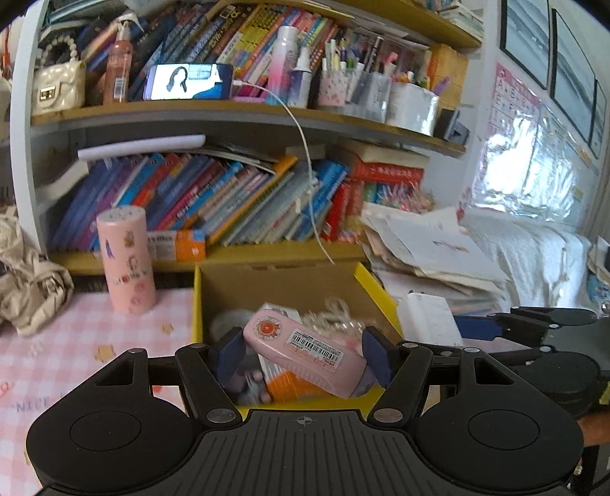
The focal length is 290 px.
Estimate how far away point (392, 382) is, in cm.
7.6
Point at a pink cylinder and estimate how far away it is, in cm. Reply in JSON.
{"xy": [121, 228], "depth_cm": 33.8}
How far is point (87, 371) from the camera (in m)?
0.28
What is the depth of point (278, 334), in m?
0.14
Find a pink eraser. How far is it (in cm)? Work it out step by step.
Pixel: (278, 338)
Opposite edges: (248, 322), (359, 381)
Span in the image = √((359 - 248)² + (381 - 322)²) = 126 px
True span ≈ 6.3 cm
Distance from the camera = focal length × true span / span in the image = 290 × 6.3 / 126 = 14.5 cm
